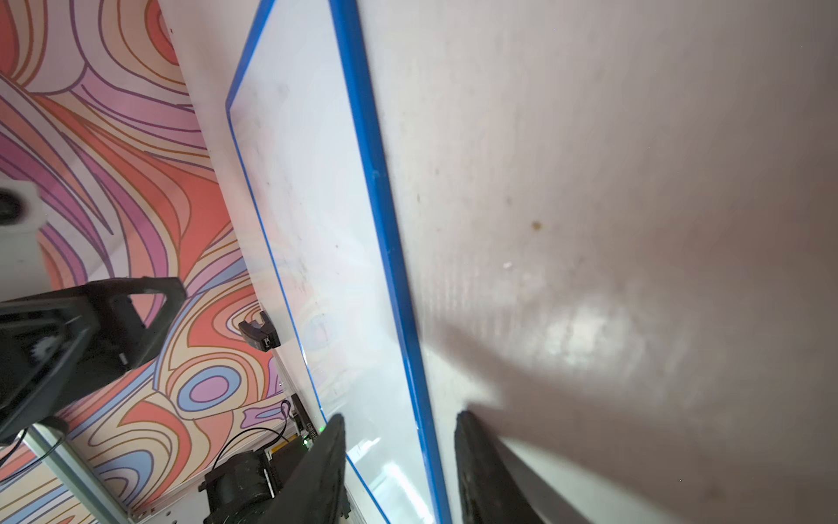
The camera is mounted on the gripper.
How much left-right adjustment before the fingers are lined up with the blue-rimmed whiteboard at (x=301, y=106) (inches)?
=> 1.6 in to the left.
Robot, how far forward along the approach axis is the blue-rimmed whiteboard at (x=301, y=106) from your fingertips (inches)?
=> 2.6 in.
